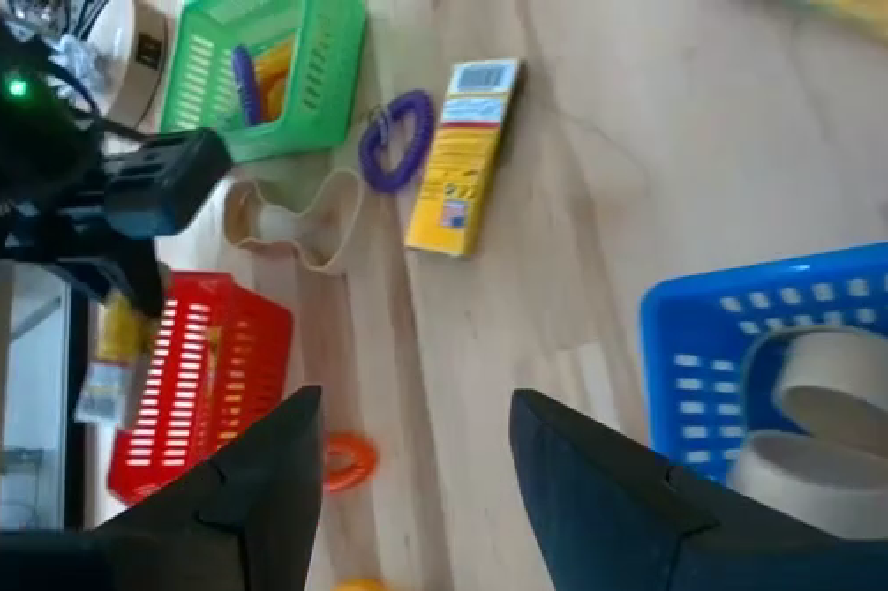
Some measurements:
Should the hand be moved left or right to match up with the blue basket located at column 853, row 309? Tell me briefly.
Right, judging by the image.
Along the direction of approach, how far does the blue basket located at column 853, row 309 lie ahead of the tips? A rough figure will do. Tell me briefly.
Roughly 2 inches.
